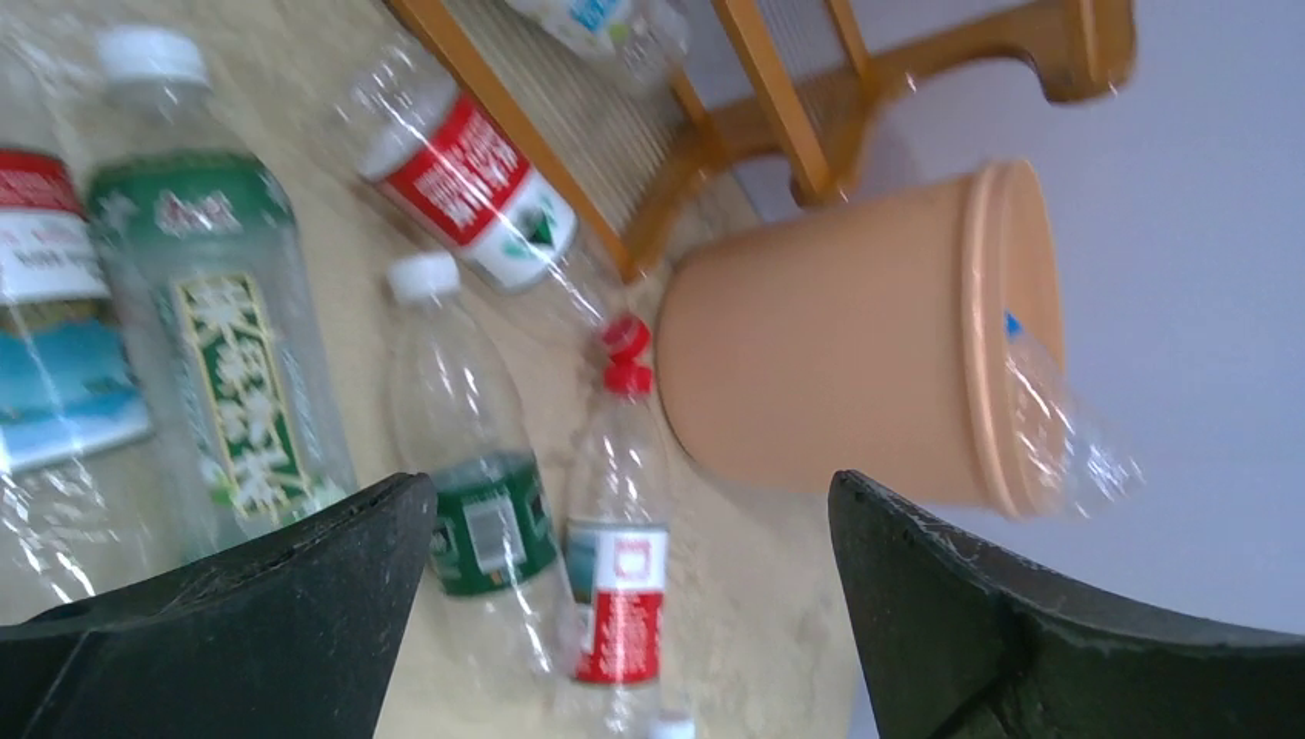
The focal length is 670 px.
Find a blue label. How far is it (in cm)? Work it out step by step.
Location: (74, 411)
Endpoints: (61, 303), (76, 455)
Span in the image = sqrt((76 - 61)**2 + (455 - 303)**2) = 153 px
Actual span ~ 4.5 cm
Depth = focal length * actual span / span in the image = 670 * 4.5 / 153 = 19.7 cm
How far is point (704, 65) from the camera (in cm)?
49.3
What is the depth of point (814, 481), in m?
0.47
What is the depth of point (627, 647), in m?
0.38
